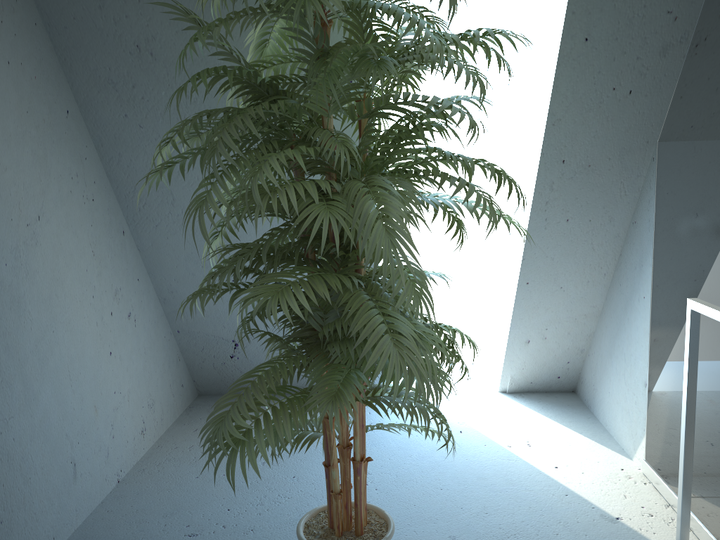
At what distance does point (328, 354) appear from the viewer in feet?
5.57

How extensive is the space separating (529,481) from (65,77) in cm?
240

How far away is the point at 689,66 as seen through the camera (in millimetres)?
2145

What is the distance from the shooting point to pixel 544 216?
2.70m

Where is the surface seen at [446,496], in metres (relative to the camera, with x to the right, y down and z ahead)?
(0.34, 0.90, 2.47)

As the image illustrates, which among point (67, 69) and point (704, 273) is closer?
point (704, 273)

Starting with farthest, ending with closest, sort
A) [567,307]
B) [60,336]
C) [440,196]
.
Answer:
[567,307]
[60,336]
[440,196]

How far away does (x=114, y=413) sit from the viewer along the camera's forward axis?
2.63m

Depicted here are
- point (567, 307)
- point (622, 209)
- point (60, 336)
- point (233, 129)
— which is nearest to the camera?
point (233, 129)

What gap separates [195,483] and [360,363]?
1479mm

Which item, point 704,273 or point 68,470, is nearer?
point 704,273

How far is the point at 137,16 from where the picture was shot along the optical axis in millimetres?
2129

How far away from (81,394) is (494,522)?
161 cm

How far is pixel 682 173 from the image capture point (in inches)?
87.1

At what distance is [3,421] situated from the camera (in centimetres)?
190

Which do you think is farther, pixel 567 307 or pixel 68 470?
pixel 567 307

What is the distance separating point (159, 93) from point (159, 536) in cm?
162

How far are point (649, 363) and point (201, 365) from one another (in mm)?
2313

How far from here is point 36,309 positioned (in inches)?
82.1

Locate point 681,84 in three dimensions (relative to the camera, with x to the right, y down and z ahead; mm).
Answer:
(1137, -657, 2204)

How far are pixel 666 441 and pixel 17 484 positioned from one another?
2.29 meters

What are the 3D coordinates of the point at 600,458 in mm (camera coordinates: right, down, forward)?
(1062, 835, 2759)

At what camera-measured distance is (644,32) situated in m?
2.12
